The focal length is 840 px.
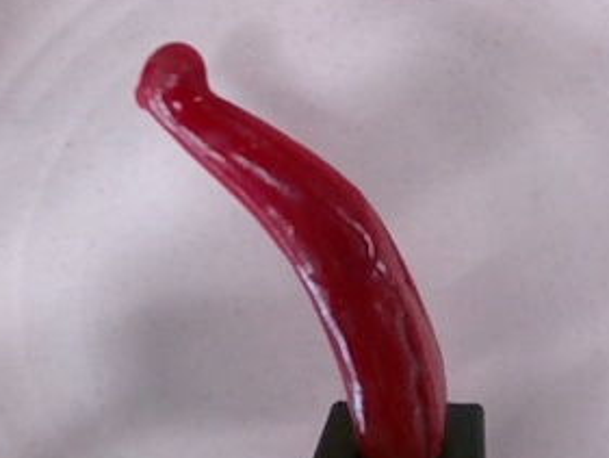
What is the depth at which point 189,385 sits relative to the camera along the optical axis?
192 mm

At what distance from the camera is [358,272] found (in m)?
0.144

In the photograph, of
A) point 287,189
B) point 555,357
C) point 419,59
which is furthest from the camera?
point 555,357

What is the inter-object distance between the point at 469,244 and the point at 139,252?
0.225 feet

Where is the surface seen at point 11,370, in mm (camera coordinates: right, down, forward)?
(-58, 28, 189)

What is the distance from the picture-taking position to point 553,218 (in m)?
0.177

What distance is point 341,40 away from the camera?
0.548ft

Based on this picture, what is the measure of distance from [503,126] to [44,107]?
91 mm

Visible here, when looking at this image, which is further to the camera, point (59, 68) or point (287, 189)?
point (59, 68)

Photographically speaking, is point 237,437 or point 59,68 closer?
point 59,68

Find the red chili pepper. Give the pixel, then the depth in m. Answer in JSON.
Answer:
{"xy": [319, 239], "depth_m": 0.144}

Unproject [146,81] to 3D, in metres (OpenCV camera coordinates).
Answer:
(-0.026, -0.025, 0.148)

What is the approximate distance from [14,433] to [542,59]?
5.29 inches

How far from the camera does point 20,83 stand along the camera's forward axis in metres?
0.168

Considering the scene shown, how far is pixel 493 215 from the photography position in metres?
0.178

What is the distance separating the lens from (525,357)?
18.8 cm

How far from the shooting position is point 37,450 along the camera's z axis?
0.639 ft
